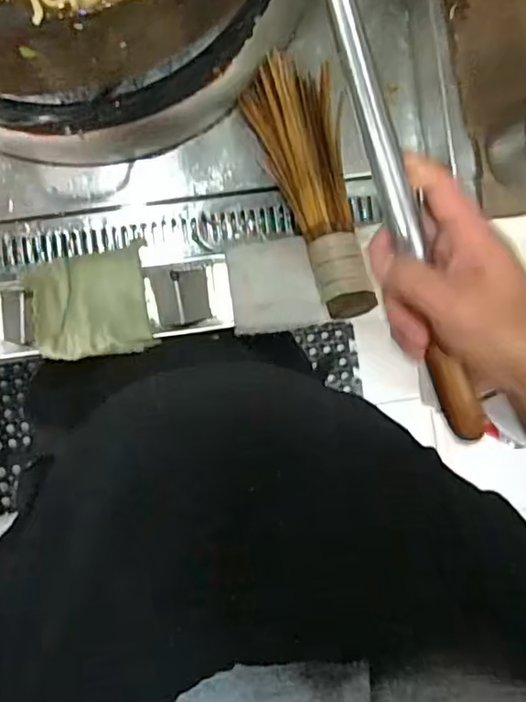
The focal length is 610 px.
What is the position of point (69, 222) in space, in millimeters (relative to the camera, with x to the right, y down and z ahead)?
(-224, -151, 659)

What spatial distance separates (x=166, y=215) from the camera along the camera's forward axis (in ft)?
2.226

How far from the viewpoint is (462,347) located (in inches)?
14.58

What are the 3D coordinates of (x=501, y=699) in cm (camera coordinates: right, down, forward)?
(6.8, 10.0, 20.8)

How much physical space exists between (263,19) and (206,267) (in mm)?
259

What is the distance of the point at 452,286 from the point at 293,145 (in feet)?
1.036

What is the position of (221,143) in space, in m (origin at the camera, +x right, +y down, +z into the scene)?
(-0.051, -0.248, 0.679)

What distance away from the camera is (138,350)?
1.961 ft

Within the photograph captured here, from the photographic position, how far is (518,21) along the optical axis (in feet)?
2.103

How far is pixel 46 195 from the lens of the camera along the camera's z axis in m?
0.647

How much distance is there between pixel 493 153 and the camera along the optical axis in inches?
25.34

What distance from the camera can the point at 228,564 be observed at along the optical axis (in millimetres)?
409

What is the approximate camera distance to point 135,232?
675 mm

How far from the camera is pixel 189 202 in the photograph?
26.76 inches

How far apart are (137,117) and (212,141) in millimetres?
122

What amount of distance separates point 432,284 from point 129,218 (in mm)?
413
